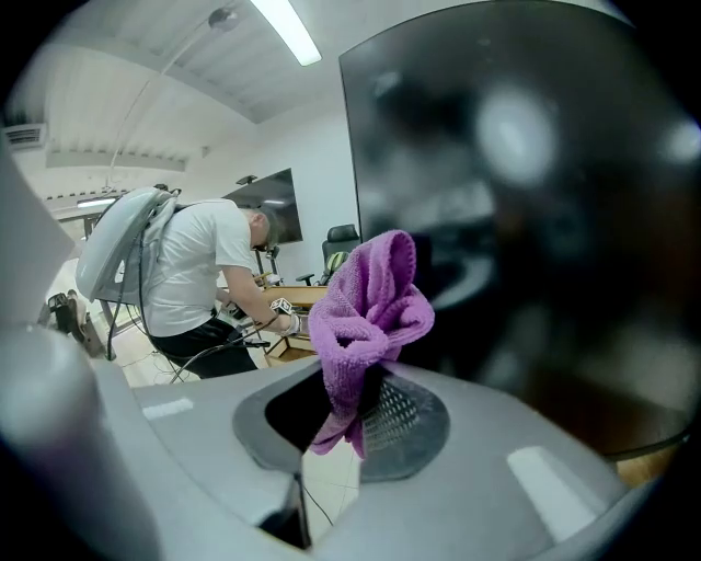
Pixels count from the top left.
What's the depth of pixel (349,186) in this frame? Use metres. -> The depth of pixel (349,186) is 1.569 metres.
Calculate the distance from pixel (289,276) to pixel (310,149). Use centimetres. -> The distance separating pixel (289,276) and pixel (310,149) is roughly 151.0 centimetres.
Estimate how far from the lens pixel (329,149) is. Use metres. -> Pixel (329,149) lies at roughly 1.477 metres from the camera.
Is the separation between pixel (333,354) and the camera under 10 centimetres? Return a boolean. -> True
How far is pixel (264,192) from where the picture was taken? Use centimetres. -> The range from the camera to pixel (264,192) is 138.9 centimetres.
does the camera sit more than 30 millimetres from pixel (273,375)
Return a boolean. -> True
